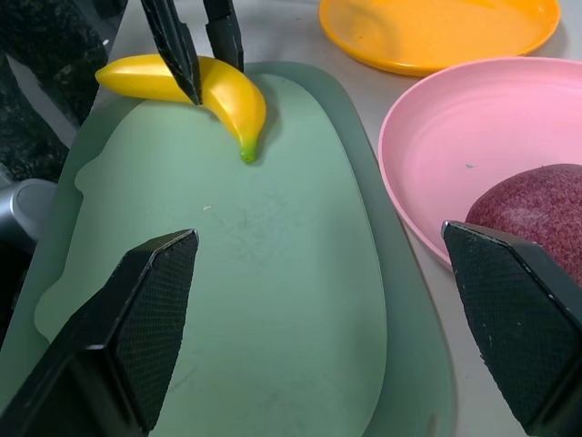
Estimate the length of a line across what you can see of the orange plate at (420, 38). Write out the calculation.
Actual size ≈ 16.9 cm
Opposite edges: (330, 38), (547, 38)
Apparent size = 547 - 330 = 217 px
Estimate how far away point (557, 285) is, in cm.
6.4
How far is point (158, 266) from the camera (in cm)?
7.5
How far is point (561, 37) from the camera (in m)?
0.307
